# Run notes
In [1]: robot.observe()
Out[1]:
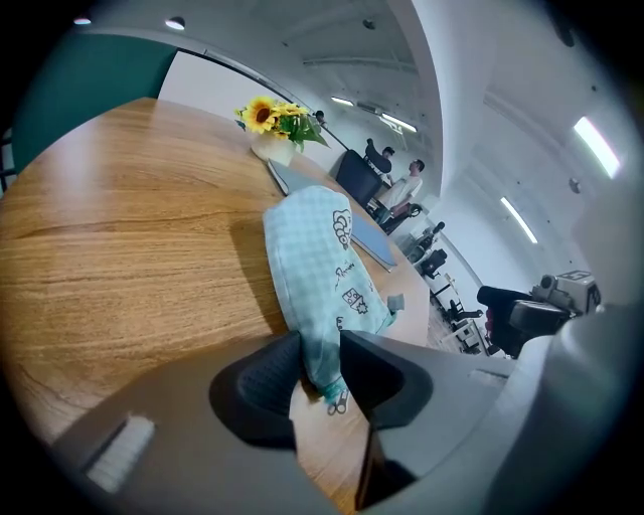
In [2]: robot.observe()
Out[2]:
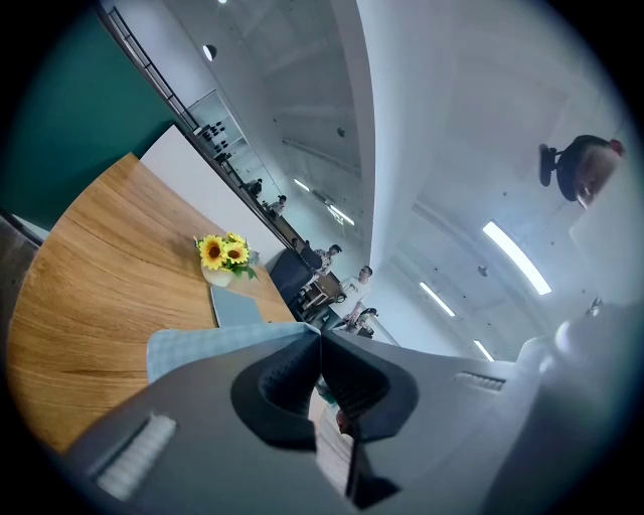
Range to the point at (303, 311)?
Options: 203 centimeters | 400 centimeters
203 centimeters

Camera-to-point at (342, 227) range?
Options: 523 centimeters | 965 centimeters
523 centimeters

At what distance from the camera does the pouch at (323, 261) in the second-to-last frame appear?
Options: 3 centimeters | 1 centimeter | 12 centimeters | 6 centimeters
12 centimeters

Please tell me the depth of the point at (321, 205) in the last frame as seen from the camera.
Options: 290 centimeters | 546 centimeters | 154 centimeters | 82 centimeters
546 centimeters

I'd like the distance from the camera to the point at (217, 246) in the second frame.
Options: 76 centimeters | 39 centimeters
39 centimeters

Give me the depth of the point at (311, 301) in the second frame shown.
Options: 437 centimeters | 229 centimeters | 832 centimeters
229 centimeters

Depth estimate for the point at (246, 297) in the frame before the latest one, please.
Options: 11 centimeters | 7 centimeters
11 centimeters

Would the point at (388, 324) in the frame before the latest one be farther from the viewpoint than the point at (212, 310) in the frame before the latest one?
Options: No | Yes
Yes

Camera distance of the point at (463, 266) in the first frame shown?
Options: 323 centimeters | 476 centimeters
323 centimeters

